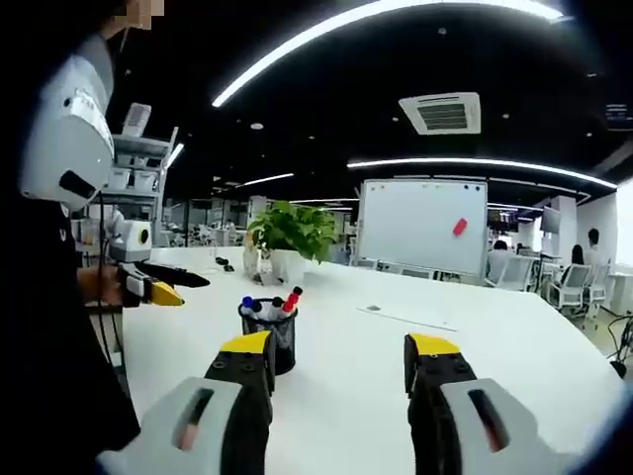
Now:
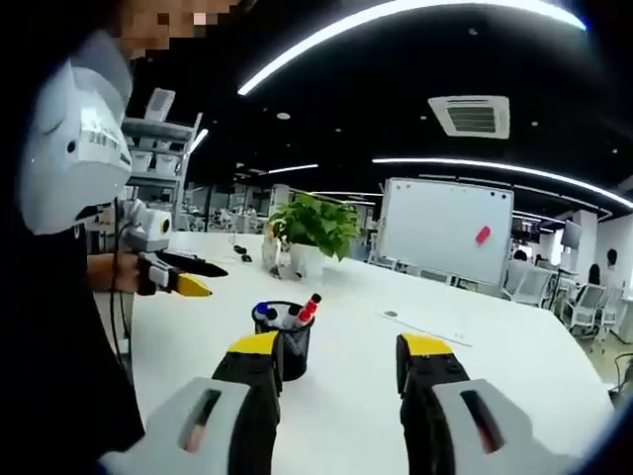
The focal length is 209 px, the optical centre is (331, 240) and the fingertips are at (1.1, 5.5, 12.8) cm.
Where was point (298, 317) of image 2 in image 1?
[281, 308]
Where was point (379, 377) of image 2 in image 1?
[371, 368]
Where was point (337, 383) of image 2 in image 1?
[327, 375]
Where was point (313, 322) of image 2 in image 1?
[296, 313]
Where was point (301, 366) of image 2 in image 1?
[290, 360]
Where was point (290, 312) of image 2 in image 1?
[273, 304]
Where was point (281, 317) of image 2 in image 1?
[266, 310]
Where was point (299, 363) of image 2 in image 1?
[287, 357]
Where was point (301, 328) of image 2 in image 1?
[285, 318]
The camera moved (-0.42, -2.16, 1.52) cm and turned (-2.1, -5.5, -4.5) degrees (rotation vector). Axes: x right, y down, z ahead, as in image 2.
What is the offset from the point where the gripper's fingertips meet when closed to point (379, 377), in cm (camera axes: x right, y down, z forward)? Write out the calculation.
Match in image 1: (371, 368)
Lens distortion: too large to triangulate
Estimated depth: about 28.7 cm
Right of the camera: about 7.9 cm
Down from the camera: about 22.8 cm
Offset = (right, down, depth) - fingertips = (7.9, 22.8, 28.7) - (1.1, 5.5, 12.8) = (6.8, 17.3, 15.9) cm
Between the fingers? no
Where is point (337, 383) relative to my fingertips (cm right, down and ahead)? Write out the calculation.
Match in image 1: (327, 375)
Lens distortion: too large to triangulate
Estimated depth: about 26.7 cm
Right of the camera: about 0.9 cm
Down from the camera: about 22.0 cm
Offset = (right, down, depth) - fingertips = (0.9, 22.0, 26.7) - (1.1, 5.5, 12.8) = (-0.2, 16.5, 13.9) cm
Between the fingers? no
